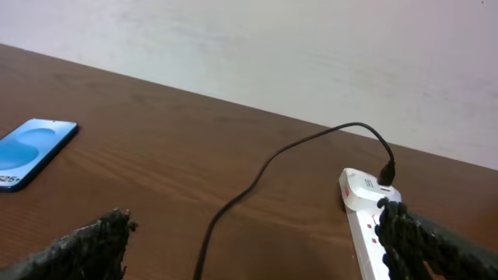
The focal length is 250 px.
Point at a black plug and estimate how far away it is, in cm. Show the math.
Location: (387, 172)
Endpoints: (383, 185), (392, 161)
Size in pixels = √((392 − 383)² + (185 − 161)²) = 26 px
Physical size ≈ 3.5 cm
Depth = focal length × physical size / size in pixels = 250 × 3.5 / 26 = 33.7 cm
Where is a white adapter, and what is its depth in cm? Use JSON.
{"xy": [362, 191], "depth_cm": 32.8}
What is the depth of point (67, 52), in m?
0.659
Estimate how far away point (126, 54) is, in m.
0.631
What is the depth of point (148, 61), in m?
0.628
